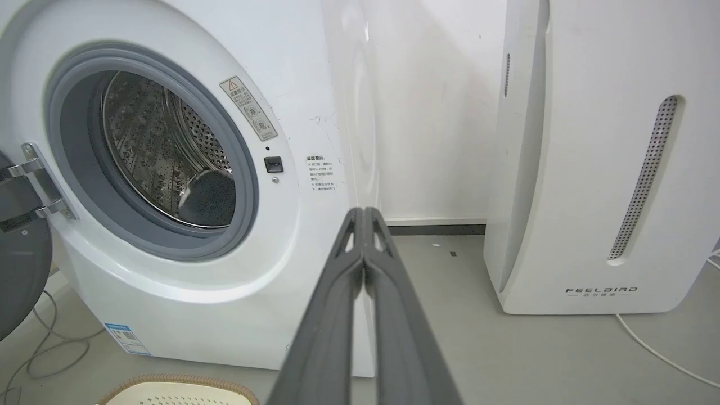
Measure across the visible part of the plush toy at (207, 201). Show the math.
Actual size ≈ 12.1 cm
Opposite edges: (205, 225), (211, 170)
Apparent size = √((211 - 205)² + (225 - 170)²) = 55 px
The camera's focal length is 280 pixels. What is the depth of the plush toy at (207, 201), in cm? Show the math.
Distance from the camera = focal length × actual size / apparent size = 280 × 12.1 / 55 = 61.6 cm
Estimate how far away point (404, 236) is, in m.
1.009
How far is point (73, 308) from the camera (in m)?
0.860
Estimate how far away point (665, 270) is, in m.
0.528
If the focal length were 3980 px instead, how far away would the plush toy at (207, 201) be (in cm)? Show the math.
Distance from the camera = focal length × actual size / apparent size = 3980 × 12.1 / 55 = 875.6 cm
